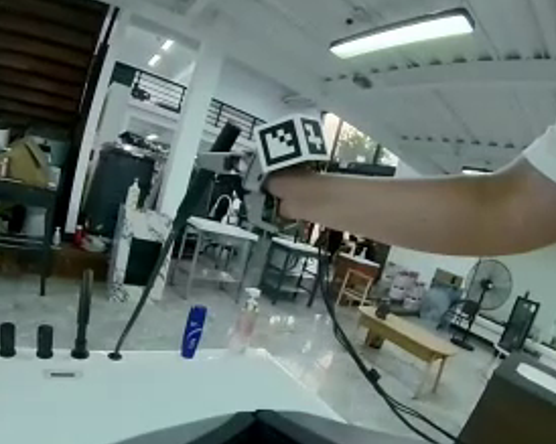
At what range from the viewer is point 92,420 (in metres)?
0.525

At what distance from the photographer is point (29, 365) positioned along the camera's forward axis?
1.928 ft

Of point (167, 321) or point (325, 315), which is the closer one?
point (167, 321)

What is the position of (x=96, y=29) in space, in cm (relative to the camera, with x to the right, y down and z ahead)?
(-192.8, -221.6, 284.3)

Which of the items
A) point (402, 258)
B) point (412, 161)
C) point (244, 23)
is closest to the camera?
point (244, 23)

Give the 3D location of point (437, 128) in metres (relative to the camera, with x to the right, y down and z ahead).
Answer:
(2.285, -1.371, 4.225)

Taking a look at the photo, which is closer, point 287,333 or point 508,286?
point 287,333

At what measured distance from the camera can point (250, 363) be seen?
3.338 ft

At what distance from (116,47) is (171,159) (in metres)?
1.306

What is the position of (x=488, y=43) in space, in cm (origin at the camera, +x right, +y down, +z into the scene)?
(170.4, -147.5, 214.1)

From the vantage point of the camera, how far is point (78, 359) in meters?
0.693

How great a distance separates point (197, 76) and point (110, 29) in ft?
4.626

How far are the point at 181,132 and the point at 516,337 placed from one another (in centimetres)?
573.6

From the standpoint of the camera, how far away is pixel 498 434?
1.012 meters

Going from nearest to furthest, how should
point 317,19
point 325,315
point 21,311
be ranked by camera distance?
point 21,311 → point 317,19 → point 325,315

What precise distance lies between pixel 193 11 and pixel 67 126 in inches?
103.77

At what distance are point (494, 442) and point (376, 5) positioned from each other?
115.88 inches

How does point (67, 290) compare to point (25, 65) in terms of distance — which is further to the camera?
point (25, 65)

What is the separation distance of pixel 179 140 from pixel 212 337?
75.72 inches

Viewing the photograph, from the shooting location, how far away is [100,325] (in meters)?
1.910

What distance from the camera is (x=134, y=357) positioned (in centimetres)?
81.2

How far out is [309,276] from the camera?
4591mm

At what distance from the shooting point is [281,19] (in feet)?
9.159
